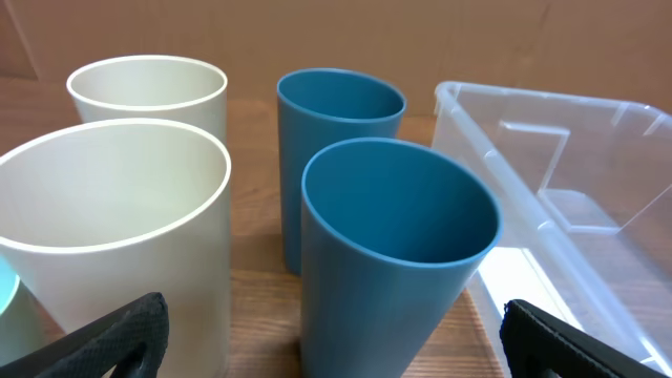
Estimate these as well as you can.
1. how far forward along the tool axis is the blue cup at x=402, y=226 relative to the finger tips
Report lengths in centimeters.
10.9 centimeters
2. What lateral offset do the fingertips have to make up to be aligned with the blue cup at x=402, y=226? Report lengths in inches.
1.6 inches to the right
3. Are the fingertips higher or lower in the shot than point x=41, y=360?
higher
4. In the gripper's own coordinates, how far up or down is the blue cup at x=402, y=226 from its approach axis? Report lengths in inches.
1.6 inches down
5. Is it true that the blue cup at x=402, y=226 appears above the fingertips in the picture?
yes
